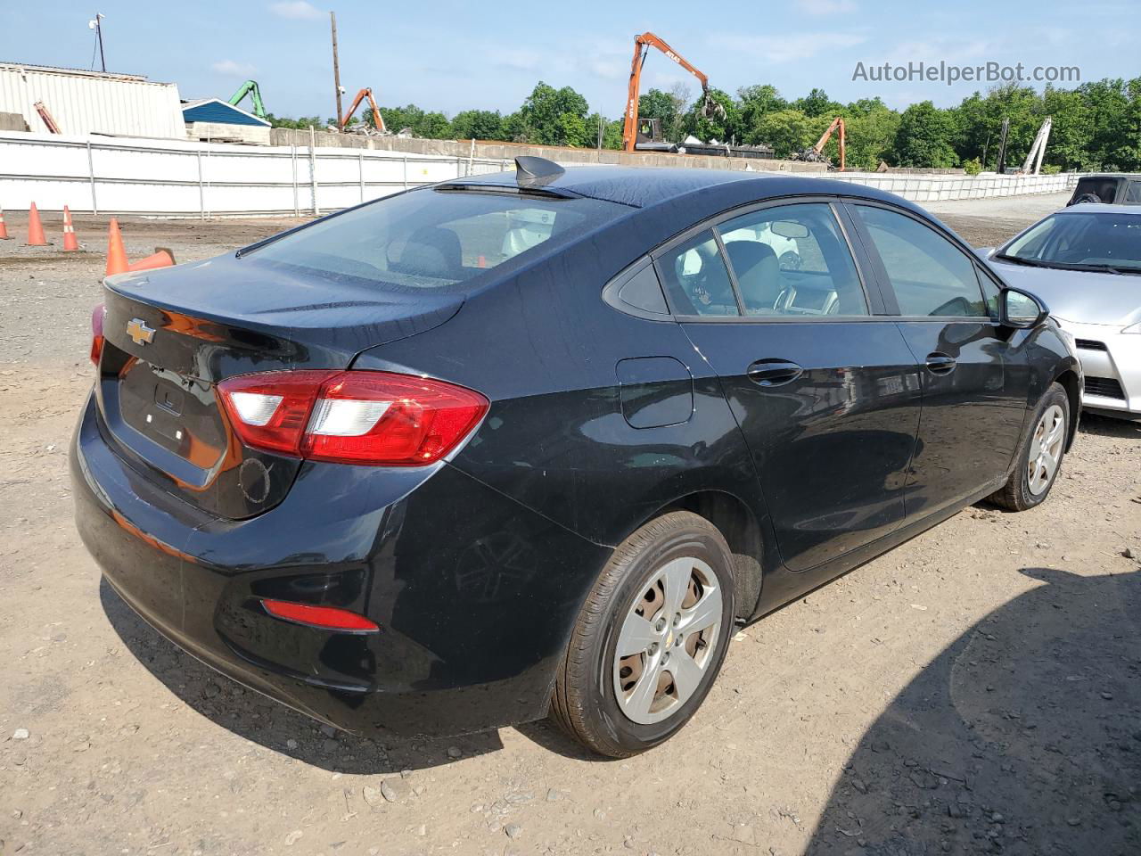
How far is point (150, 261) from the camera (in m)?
5.230
